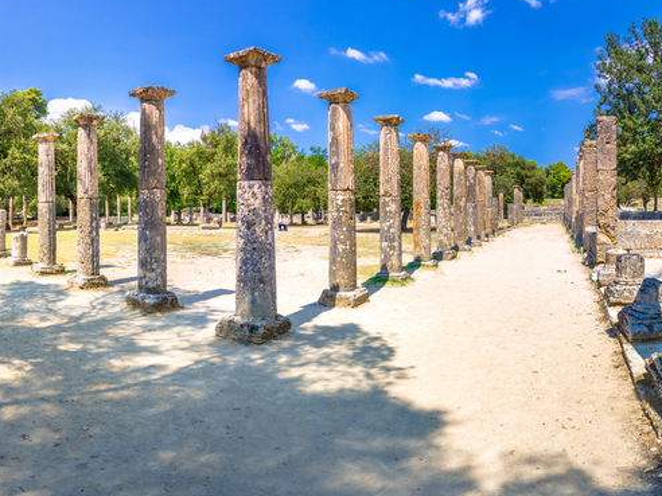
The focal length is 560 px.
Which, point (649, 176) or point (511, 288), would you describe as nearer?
point (511, 288)

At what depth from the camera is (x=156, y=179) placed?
10.7 m

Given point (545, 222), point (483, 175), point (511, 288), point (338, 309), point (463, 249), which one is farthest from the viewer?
point (545, 222)

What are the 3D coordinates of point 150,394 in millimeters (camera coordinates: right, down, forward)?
(-2047, 1653, 6259)

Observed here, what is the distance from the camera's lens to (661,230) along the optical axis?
17.9m

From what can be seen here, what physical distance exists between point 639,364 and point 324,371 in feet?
11.8

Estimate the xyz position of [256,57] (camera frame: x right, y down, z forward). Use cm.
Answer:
(-119, -303, 872)

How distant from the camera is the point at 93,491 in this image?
164 inches

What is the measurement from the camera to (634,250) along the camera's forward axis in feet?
57.5

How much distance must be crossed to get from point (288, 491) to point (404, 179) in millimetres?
31566

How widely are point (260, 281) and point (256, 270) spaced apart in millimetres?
181

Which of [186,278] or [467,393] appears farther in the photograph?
[186,278]

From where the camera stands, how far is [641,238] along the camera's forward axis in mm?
17782

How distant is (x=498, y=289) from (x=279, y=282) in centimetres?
513

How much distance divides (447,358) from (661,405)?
262cm

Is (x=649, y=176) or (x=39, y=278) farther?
(x=649, y=176)

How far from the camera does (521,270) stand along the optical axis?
16.9 m

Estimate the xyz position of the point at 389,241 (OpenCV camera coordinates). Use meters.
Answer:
(1.43, -0.19, 14.60)

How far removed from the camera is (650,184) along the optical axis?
37.1 meters

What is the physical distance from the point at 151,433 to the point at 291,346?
3.44 m

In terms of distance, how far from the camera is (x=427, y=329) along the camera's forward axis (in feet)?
31.3

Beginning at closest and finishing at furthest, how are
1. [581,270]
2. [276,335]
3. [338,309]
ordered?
[276,335] < [338,309] < [581,270]

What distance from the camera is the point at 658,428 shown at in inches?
212
